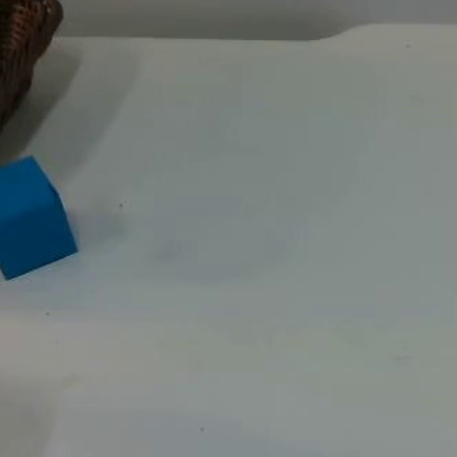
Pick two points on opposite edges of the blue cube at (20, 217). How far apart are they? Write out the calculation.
Real span ≈ 6.6 cm
Edge pixels: (0, 168), (41, 265)
Span in pixels = √((41 - 0)² + (265 - 168)²) = 105 px
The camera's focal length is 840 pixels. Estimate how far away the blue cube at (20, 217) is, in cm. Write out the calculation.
Distance = focal length · real span / span in pixels = 840 · 6.6 / 105 = 52.8 cm
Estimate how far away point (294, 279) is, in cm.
53.9
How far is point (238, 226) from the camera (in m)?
0.574
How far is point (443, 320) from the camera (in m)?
0.511
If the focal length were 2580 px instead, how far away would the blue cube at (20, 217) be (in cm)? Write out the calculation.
Distance = focal length · real span / span in pixels = 2580 · 6.6 / 105 = 162.2 cm
